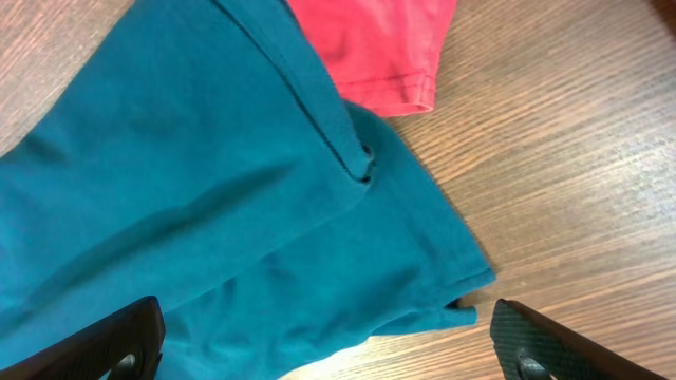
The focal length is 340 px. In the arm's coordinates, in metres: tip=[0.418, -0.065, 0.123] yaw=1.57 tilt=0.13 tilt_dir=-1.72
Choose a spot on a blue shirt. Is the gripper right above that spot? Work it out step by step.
Blue shirt: pixel (285, 132)
Going straight down, the gripper lands at: (358, 184)
Offset right in the image ≈ -0.042 m
Offset up in the image ≈ 0.023 m
Image right, in the arm's axes = (cos(yaw), sin(yaw)) = (cos(1.57), sin(1.57)) = (0.001, 1.000)
Image up, in the arm's axes = (-sin(yaw), cos(yaw)) = (-1.000, 0.001)
Move = offset right · image right + offset up · image up = -0.042 · (0.001, 1.000) + 0.023 · (-1.000, 0.001) = (-0.023, -0.042) m
Goal = tip + move = (0.418, -0.065) + (-0.023, -0.042) = (0.395, -0.107) m
Distance to move = √((-0.023)² + (-0.042)²) = 0.048 m
Lined up (within 0.02 m)? 0.048 ≥ 0.02, so no
